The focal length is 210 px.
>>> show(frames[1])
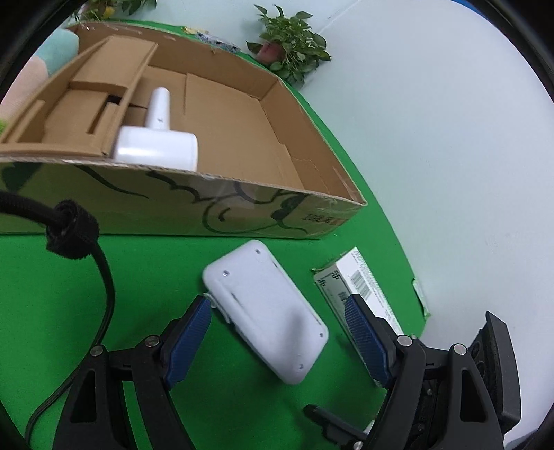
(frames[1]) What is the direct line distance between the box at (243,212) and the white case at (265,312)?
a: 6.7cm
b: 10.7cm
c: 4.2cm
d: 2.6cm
a
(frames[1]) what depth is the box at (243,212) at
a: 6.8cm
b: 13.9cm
b
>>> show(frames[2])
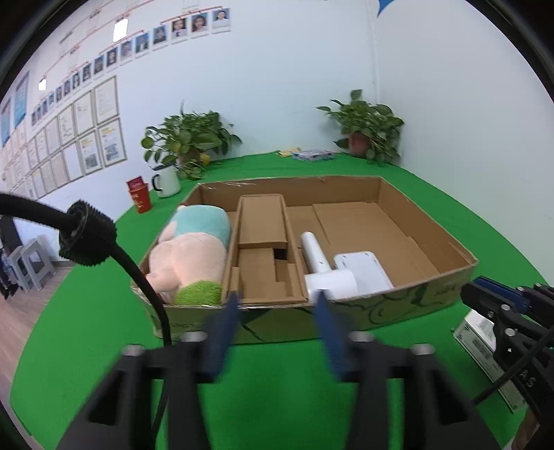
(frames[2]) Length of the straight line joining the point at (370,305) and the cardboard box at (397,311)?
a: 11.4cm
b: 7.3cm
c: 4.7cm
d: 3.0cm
c
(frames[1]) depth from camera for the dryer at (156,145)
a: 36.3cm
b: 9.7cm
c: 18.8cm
b
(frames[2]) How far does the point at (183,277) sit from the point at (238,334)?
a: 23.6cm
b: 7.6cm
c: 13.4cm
b
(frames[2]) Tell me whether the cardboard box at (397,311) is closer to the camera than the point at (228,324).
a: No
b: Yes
a
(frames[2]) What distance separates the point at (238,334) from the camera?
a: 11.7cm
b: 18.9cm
b
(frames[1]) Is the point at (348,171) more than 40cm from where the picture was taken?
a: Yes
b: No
a
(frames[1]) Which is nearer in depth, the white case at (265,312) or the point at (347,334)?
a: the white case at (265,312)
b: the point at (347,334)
a
